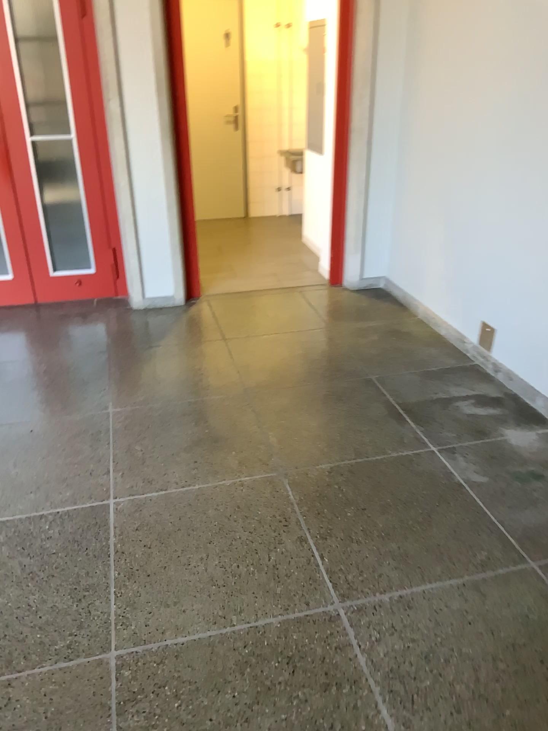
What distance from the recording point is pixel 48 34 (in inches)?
143

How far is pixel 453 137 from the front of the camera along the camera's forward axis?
3.34 m

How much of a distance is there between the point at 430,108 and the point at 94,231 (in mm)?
2257

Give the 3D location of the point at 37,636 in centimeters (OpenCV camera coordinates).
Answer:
(-69, 82, 178)

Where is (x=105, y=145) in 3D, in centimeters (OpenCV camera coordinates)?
(-103, -131, 375)

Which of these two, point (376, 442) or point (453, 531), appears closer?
point (453, 531)

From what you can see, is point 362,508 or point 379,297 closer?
point 362,508

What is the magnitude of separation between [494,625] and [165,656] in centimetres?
96

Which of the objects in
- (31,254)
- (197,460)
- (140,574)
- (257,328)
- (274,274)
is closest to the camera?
(140,574)

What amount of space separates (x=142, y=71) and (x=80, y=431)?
7.06 feet

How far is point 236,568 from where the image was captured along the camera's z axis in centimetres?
201

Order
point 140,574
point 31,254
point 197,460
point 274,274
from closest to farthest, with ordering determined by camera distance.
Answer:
point 140,574
point 197,460
point 31,254
point 274,274

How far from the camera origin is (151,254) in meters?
4.04

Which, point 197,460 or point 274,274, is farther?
point 274,274

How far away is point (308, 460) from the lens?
8.36ft

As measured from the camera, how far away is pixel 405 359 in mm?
3383

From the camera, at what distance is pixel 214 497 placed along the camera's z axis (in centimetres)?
234

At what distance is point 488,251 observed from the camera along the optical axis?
3.15 m

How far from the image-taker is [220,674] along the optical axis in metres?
1.65

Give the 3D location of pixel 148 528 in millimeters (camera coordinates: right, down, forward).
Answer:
(-447, 614, 2182)

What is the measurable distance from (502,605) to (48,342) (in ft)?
9.38

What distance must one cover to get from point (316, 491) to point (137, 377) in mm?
1314

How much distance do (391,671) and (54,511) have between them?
1.32 meters
